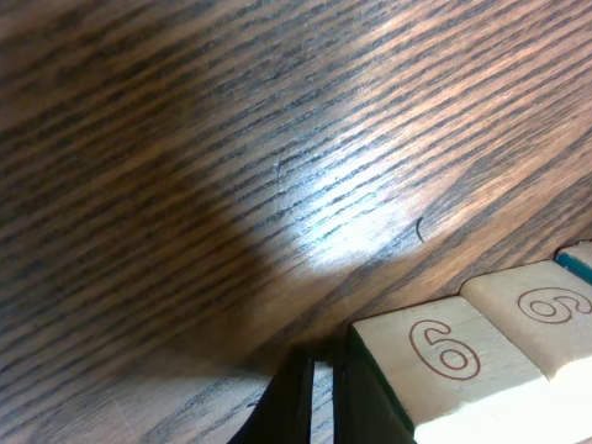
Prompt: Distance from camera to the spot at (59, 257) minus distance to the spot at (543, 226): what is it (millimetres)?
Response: -30

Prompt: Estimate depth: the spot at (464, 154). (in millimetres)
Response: 83

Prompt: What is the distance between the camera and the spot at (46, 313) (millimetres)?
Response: 73

